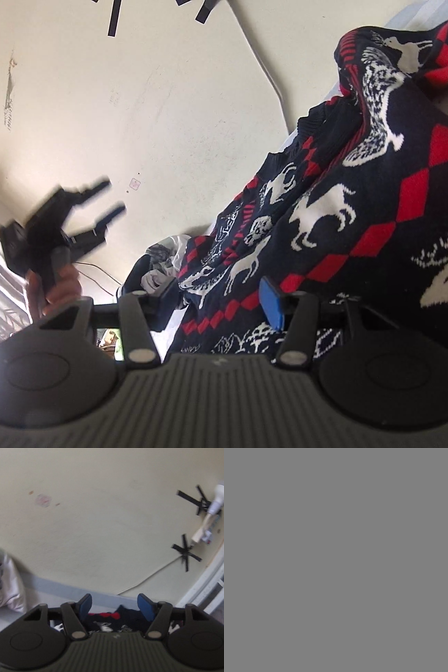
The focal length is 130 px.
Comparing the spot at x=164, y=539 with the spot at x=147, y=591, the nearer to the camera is the spot at x=164, y=539.
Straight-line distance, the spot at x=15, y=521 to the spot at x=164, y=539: 0.45 metres.
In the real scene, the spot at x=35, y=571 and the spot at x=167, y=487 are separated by 0.46 metres, point to point.
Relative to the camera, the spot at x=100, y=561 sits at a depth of 0.38 metres.
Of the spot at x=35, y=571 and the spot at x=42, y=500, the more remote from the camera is the spot at x=35, y=571.
